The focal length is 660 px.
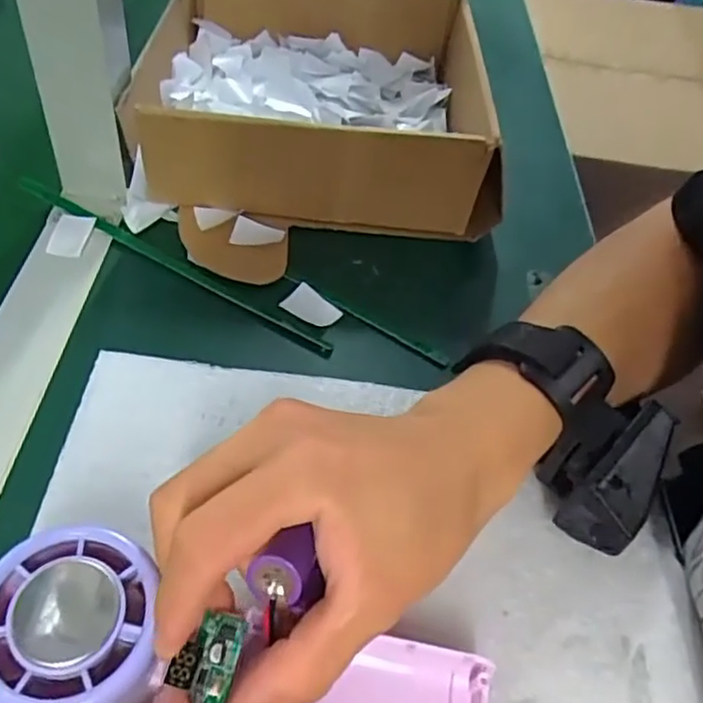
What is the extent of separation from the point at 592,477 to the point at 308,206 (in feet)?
0.729

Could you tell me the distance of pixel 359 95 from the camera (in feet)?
1.549

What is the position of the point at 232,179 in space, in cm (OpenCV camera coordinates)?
(-6.9, -10.1, 37.8)

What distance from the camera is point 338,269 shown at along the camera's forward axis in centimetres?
45.6

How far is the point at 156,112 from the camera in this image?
0.337m

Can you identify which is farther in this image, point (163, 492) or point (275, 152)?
point (275, 152)

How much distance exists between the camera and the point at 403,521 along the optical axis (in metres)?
0.213

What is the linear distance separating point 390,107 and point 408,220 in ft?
0.393

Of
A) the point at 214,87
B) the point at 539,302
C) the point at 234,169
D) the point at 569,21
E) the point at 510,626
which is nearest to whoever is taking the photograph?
the point at 510,626

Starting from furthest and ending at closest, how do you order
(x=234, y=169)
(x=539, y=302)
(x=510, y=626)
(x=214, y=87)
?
1. (x=214, y=87)
2. (x=234, y=169)
3. (x=539, y=302)
4. (x=510, y=626)

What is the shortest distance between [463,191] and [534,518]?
0.623 ft

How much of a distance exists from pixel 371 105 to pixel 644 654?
0.372 m

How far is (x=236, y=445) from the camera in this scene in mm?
212

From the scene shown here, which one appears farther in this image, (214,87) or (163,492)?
(214,87)

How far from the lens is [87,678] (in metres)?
0.192

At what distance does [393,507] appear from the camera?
21.1 centimetres

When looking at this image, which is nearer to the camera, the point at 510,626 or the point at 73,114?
the point at 510,626

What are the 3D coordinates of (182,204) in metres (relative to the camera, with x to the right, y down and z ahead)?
(-0.103, -0.090, 0.396)

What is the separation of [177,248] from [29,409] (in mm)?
123

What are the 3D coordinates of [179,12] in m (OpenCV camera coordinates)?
(-0.119, -0.234, 0.440)

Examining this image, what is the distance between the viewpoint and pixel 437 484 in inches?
8.79

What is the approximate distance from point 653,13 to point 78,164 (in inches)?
31.04

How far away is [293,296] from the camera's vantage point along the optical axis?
0.368m
